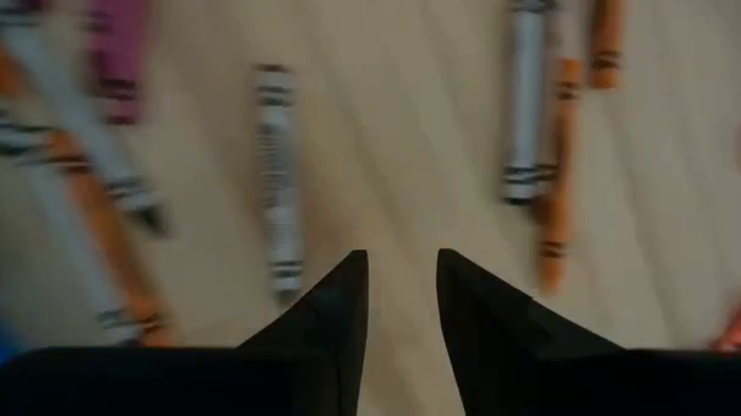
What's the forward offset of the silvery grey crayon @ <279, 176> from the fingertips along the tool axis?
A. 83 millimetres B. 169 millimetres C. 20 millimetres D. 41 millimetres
D
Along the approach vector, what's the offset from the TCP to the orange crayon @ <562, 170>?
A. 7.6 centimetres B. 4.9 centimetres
B
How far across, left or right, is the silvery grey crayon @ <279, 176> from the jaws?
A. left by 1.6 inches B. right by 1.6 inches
A
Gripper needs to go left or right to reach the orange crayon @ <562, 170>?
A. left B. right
B
